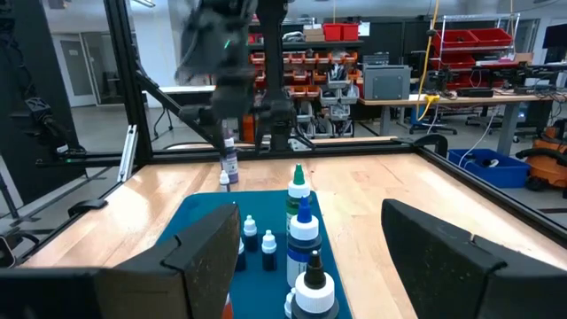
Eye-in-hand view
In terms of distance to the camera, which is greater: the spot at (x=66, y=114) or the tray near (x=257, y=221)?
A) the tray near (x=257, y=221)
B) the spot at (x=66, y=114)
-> B) the spot at (x=66, y=114)
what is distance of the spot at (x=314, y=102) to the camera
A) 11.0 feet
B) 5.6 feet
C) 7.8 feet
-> C) 7.8 feet
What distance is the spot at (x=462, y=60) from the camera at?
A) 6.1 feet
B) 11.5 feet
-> B) 11.5 feet
